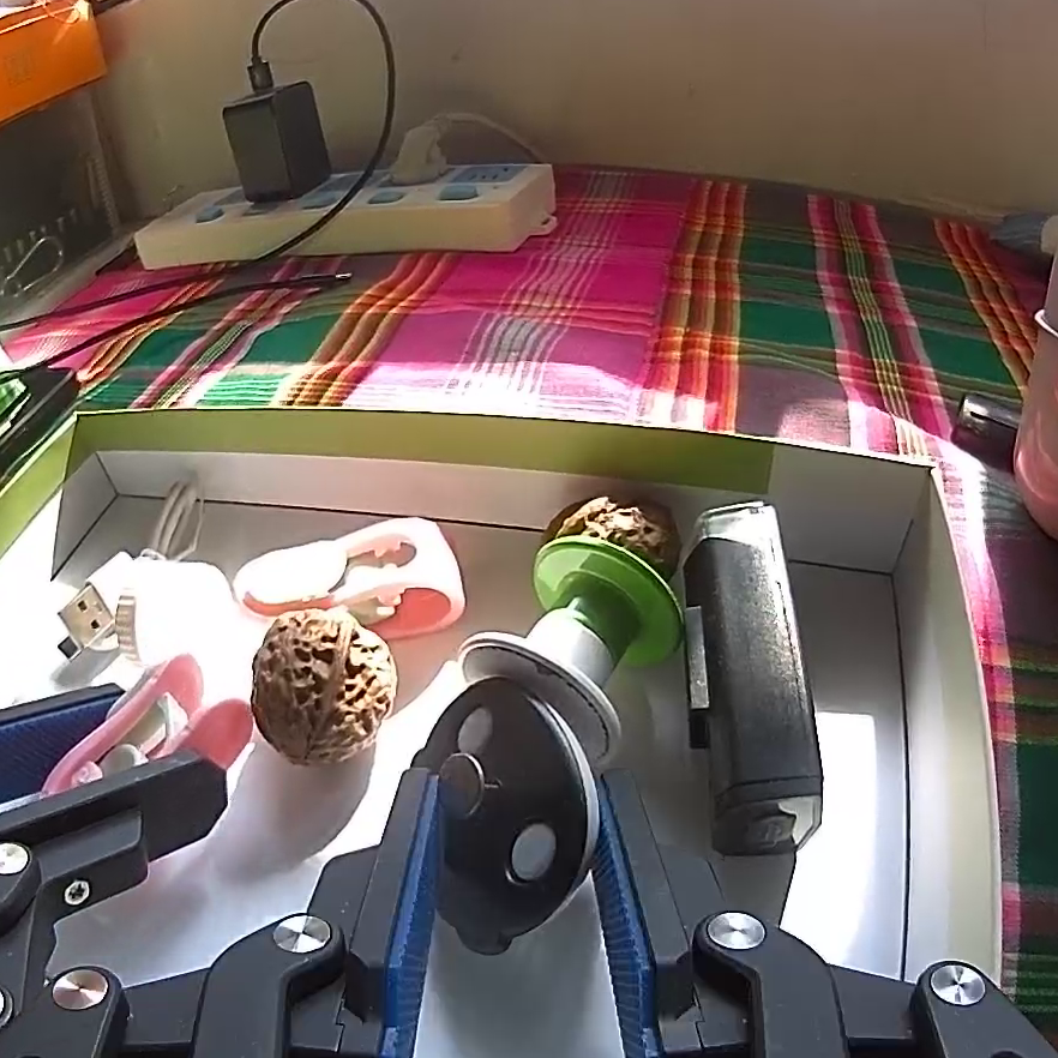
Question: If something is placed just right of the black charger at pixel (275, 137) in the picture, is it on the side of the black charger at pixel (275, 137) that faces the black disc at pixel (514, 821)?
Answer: Yes

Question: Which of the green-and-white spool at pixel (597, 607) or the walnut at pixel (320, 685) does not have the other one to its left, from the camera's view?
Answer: The walnut

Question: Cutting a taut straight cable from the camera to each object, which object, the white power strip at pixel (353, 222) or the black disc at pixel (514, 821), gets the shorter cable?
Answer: The black disc

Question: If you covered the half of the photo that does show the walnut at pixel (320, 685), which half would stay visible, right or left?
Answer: Right

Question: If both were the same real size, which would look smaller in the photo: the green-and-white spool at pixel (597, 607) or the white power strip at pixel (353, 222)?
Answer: The white power strip

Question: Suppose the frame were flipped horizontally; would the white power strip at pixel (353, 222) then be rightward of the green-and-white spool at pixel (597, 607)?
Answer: Yes

